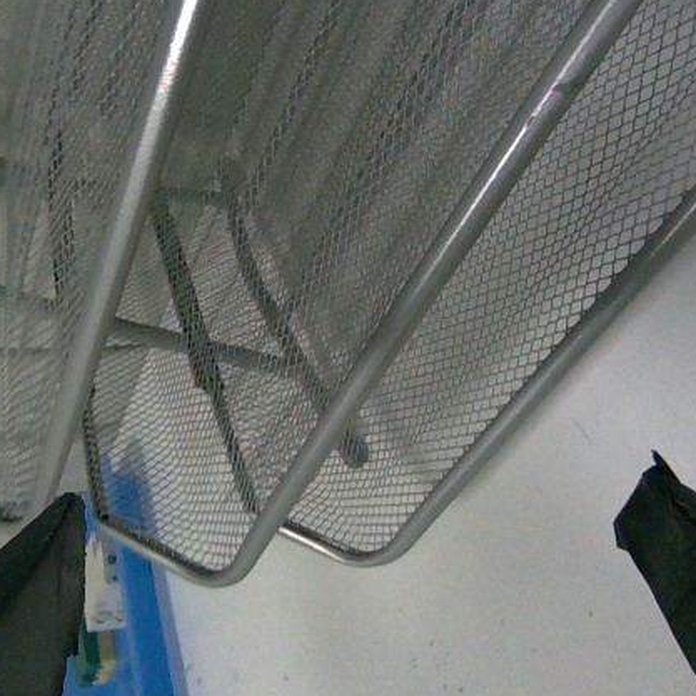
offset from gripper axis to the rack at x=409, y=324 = Right by 0.8 inches, then up by 0.1 inches.
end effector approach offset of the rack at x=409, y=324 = 2.0 inches.
